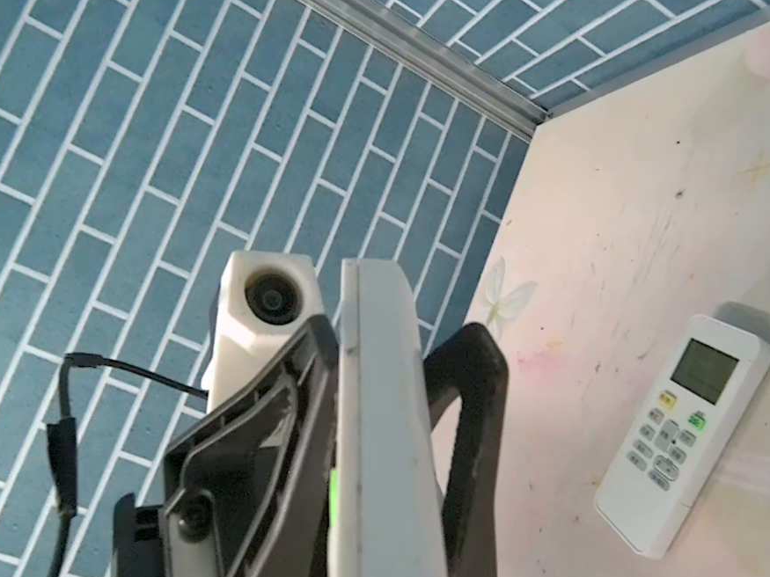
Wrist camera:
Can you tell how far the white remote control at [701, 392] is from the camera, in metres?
It's 0.340 m away.
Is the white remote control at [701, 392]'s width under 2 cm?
no
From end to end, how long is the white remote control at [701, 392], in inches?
Approximately 5.2 in.
